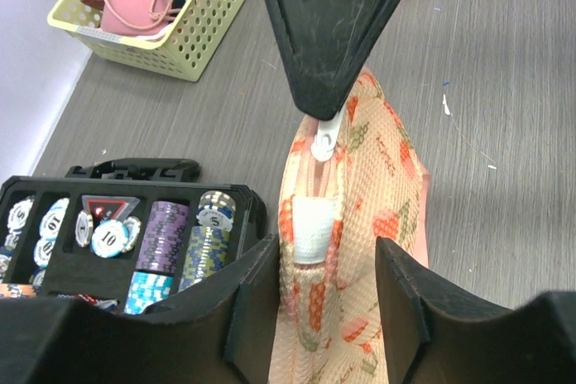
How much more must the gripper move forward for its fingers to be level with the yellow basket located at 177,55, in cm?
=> 34.4
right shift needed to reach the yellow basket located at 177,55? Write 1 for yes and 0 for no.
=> 0
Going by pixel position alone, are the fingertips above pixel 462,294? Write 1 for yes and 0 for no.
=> 1
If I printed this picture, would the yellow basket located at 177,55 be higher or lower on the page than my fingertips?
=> higher
